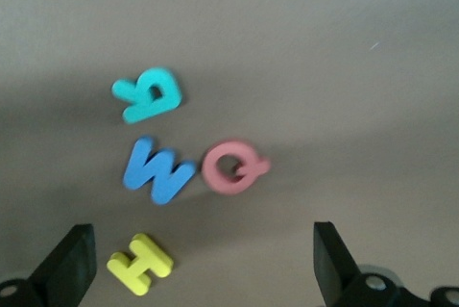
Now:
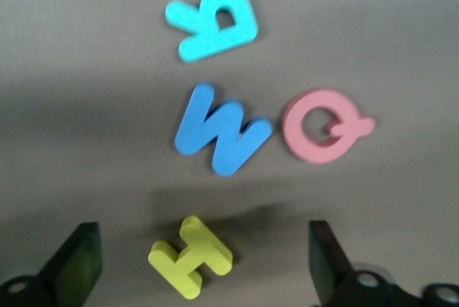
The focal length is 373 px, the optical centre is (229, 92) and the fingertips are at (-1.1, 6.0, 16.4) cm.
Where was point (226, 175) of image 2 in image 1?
[162, 203]
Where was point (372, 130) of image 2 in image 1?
[268, 170]
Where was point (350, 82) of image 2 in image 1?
[250, 135]
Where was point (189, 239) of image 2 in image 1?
[138, 250]
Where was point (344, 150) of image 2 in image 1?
[248, 185]
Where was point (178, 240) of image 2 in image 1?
[129, 251]
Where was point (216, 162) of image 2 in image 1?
[154, 194]
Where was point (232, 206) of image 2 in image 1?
[169, 225]
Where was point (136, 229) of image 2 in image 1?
[98, 244]
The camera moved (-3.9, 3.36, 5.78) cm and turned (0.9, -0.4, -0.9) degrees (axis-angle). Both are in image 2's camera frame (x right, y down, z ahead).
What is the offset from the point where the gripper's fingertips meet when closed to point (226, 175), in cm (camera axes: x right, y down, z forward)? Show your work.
Match in image 1: (162, 203)
Lens distortion: small
With the camera's turn undone = (162, 203) rotated by (-0.9, 0.4, 0.9) degrees = (163, 208)
Parallax in x = 163 - 226 = -63 px
Pixels from centre = 163 - 229 = -66 px
Depth = (focal length * move right - pixels from centre * move ahead) / parallax = (373 * (-3.9) - (-66) * 5.78) / (-63) = (-1454.7 - (-381.48)) / (-63) = -1073.22 / (-63) = 17.0 cm
Right of the camera = (x - centre x) * depth / focal length = (226 - 229) * 17.0 / 373 = -0.1 cm
Down from the camera = (y - centre y) * depth / focal length = (175 - 92) * 17.0 / 373 = 3.8 cm
From the fingertips = (right, down, depth) - fingertips = (-0.1, 3.8, 17.0) - (-1.1, 6.0, 16.4) = (1.0, -2.2, 0.6) cm
Would the fingertips close on that exact spot? no
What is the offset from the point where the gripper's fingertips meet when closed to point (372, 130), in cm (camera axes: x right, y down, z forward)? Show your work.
Match in image 1: (268, 170)
Lens distortion: small
With the camera's turn undone = (268, 170) rotated by (-0.9, 0.4, 0.9) degrees = (269, 177)
Parallax in x = 269 - 372 = -103 px
Pixels from centre = 269 - 229 = 40 px
Depth = (focal length * move right - pixels from centre * move ahead) / parallax = (373 * (-3.9) - 40 * 5.78) / (-103) = (-1454.7 - 231.2) / (-103) = -1685.9 / (-103) = 16.4 cm
Right of the camera = (x - centre x) * depth / focal length = (372 - 229) * 16.4 / 373 = 6.3 cm
Down from the camera = (y - centre y) * depth / focal length = (130 - 92) * 16.4 / 373 = 1.7 cm
From the fingertips = (right, down, depth) - fingertips = (6.3, 1.7, 16.4) - (-1.1, 6.0, 16.4) = (7.4, -4.3, 0.0) cm
Would the fingertips close on that exact spot? no
